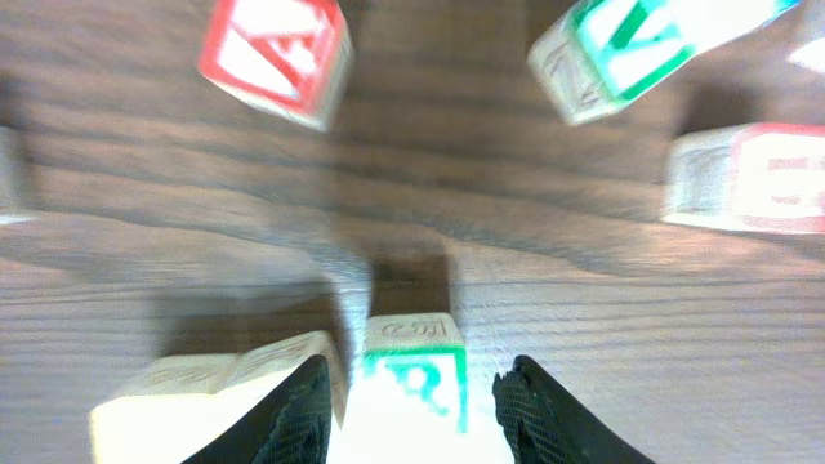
Suppose the cube at [620, 43] and the wooden block at [16, 195] swapped spots. In the image, which side of the cube at [620, 43] would the wooden block at [16, 195] then be on: right or left? Right.
If a scanner bar swept this photo starting at its right side, which would it pass over later, the wooden block at [16, 195] or the cube at [620, 43]? The wooden block.
